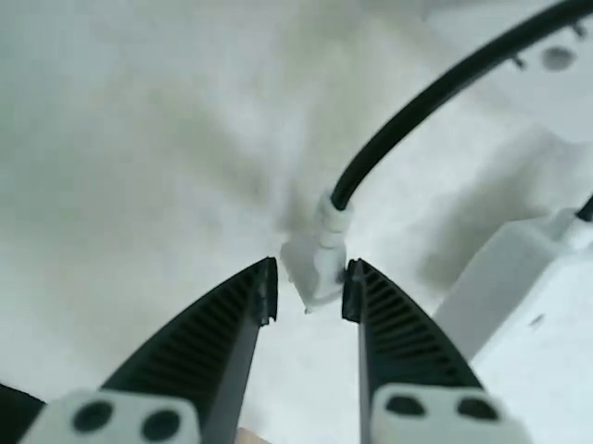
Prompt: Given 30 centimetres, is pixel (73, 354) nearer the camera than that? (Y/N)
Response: Y

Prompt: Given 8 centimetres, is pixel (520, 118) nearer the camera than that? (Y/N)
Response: N

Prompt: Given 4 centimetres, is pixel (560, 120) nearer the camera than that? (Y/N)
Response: N

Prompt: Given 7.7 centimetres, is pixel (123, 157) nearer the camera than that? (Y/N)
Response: N

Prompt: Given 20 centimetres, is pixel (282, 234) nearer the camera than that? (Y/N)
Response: Y

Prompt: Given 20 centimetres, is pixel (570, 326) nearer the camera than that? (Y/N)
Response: Y

